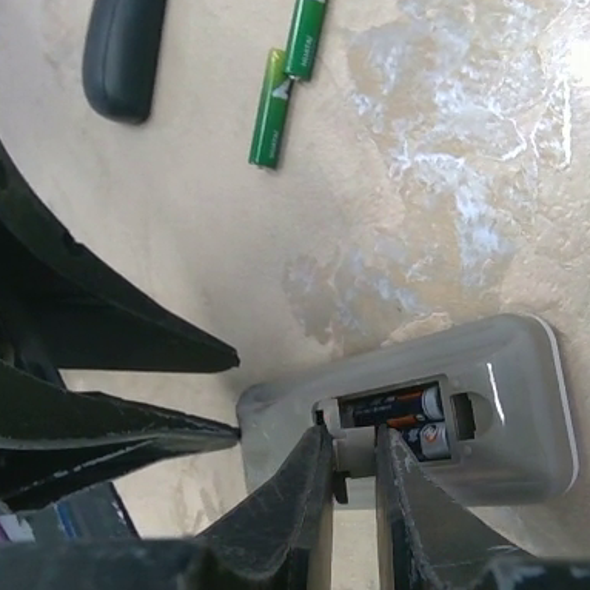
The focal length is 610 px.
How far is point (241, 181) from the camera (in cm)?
25.9
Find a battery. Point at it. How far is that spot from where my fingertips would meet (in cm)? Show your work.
Where the fingertips would meet: at (356, 441), depth ≈ 14.9 cm
Battery: at (276, 88), depth ≈ 22.9 cm
Ahead = object depth - fingertip depth = 22.9 - 14.9 = 8.0 cm
Right of the fingertips ≈ -3.1 cm
Down from the fingertips ≈ -12.4 cm
Distance = √(ahead² + right² + down²) = √(8.0² + (-3.1)² + (-12.4)²) = 15.1 cm
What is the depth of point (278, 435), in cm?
21.1
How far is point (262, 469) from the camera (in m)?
0.219
